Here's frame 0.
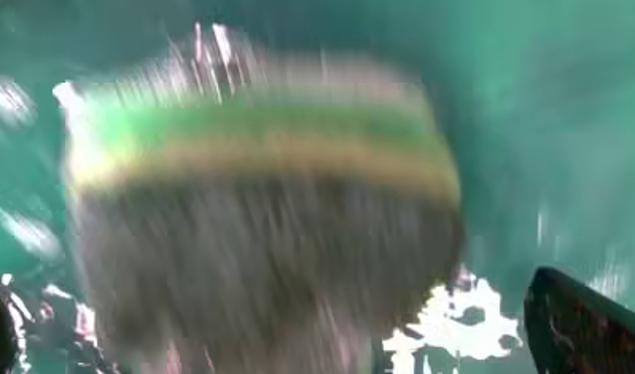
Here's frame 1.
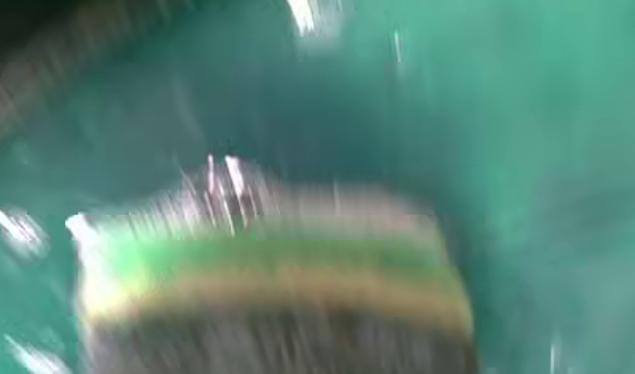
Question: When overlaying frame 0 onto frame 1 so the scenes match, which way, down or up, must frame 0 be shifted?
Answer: down

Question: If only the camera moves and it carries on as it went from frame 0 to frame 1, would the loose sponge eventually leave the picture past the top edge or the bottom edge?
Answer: the bottom edge

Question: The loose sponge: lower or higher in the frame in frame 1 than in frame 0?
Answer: lower

